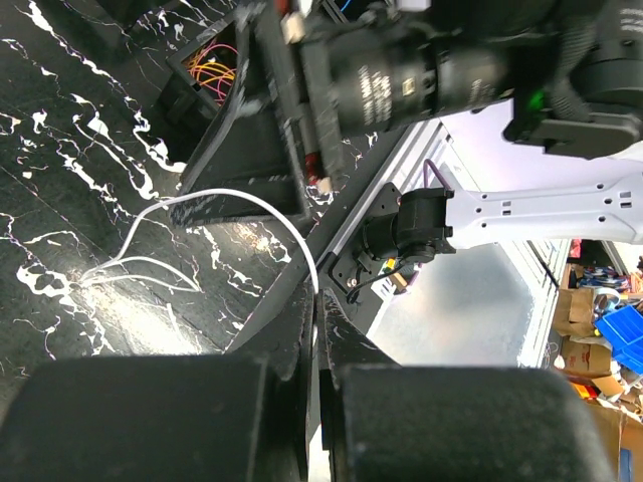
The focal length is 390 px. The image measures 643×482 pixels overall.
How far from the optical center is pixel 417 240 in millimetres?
477

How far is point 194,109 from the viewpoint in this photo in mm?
400

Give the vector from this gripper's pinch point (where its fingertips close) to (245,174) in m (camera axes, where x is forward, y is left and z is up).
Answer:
(0.060, 0.039, 0.057)

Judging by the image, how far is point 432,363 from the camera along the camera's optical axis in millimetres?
650

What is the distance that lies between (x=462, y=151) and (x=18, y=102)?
0.710m

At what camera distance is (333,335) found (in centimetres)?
9.2

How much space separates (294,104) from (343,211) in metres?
0.407

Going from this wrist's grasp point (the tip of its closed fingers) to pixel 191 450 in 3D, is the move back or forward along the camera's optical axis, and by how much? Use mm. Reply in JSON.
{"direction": "back", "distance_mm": 117}

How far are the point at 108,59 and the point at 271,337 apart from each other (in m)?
0.433

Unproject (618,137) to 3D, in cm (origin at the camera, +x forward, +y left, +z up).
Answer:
(19.9, -15.2, 5.5)

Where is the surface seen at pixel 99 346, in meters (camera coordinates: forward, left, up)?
(0.365, 0.210, -0.096)

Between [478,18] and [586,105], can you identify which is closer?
[478,18]

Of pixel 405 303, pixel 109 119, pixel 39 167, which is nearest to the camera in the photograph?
pixel 39 167

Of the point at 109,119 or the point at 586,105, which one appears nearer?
the point at 586,105

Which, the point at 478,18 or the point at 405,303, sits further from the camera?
the point at 405,303

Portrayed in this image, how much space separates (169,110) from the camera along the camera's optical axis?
0.423 meters

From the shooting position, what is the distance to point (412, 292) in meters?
0.641

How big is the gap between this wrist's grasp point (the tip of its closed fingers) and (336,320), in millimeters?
43

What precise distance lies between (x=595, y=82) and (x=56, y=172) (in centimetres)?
42.0

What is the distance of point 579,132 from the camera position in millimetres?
200

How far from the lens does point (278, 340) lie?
0.089 m

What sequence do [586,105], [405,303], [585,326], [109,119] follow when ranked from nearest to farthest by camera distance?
[586,105] < [109,119] < [405,303] < [585,326]

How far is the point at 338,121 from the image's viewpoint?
19.4 centimetres

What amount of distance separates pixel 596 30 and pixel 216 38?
0.343 m

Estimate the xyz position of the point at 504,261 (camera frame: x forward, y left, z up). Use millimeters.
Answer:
(833, -389, -36)

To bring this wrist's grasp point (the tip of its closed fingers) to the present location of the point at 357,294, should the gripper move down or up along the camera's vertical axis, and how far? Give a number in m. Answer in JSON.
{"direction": "down", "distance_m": 0.051}

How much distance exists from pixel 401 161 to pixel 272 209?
499 millimetres
